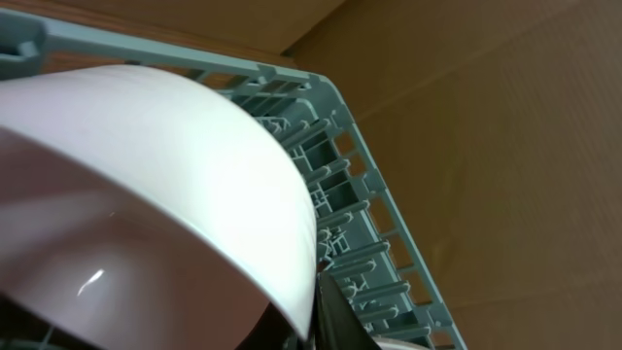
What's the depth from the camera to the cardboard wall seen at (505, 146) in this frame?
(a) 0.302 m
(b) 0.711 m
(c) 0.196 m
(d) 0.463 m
(d) 0.463 m

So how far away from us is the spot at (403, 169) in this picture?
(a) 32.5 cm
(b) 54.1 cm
(b) 54.1 cm

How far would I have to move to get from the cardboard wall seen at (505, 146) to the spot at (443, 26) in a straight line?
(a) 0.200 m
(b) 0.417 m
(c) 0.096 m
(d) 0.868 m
(a) 0.200 m

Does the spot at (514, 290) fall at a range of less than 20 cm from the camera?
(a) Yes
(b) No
(b) No

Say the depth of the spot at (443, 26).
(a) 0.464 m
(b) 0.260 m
(a) 0.464 m

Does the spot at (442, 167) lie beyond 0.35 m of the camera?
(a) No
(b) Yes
(b) Yes

